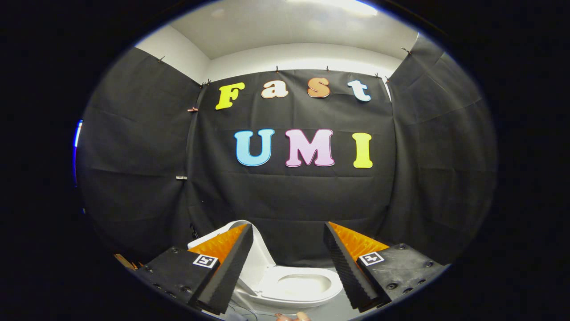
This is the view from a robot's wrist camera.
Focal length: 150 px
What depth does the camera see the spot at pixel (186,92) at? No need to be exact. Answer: Around 1.13 m
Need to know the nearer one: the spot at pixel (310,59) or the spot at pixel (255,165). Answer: The spot at pixel (255,165)
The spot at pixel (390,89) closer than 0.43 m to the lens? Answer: No
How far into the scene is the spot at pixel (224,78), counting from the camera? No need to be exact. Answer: Around 1.31 m
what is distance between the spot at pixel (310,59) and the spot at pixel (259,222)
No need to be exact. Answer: Around 1.97 m
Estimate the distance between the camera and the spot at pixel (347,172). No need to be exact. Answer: Around 0.95 m
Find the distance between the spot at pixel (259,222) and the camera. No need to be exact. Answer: Around 0.96 m
